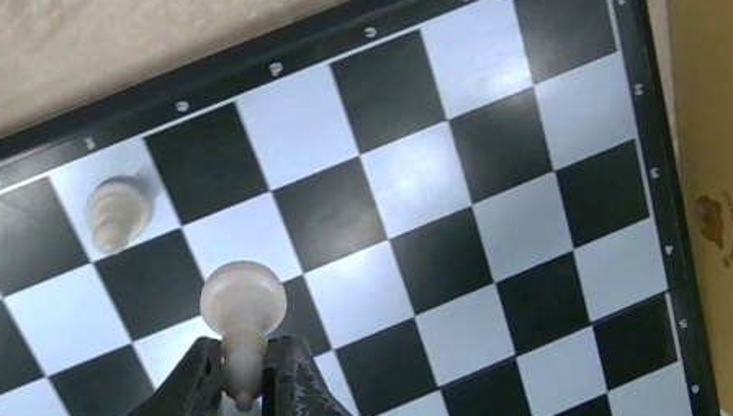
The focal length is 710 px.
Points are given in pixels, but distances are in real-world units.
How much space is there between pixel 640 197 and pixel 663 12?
67 mm

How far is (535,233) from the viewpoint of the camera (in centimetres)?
25.9

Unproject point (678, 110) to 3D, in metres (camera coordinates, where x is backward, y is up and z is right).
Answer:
(-0.276, 0.036, 0.115)

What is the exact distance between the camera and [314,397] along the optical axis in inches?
4.10

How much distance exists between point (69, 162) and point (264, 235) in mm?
66

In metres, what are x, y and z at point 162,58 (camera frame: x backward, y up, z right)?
(-0.227, 0.049, -0.067)

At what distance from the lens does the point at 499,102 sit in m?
0.24

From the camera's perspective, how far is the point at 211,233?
0.23 m

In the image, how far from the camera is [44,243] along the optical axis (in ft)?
0.71

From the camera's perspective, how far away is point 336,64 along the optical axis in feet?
0.74

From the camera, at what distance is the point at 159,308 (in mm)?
231

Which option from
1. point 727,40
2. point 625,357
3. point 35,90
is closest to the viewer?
point 35,90

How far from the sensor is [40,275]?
0.22 m

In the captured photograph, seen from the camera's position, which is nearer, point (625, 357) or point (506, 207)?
point (506, 207)

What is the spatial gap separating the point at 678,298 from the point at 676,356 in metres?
0.03

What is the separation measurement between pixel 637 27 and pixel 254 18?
128mm

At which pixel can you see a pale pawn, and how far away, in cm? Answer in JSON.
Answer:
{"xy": [241, 300], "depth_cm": 14.8}

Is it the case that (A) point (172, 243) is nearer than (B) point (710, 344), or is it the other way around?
(A) point (172, 243)
